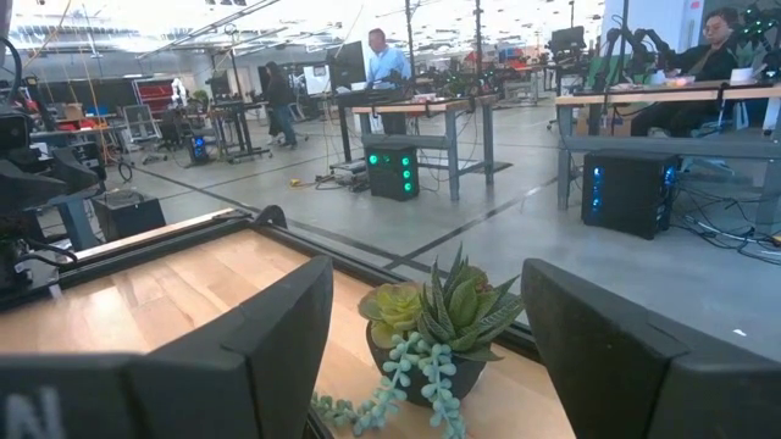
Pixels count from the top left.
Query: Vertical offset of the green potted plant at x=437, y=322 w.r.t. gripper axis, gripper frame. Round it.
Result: 12 cm down
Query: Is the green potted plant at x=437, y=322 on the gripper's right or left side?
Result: right
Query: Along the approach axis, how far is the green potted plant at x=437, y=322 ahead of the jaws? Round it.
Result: ~15 cm
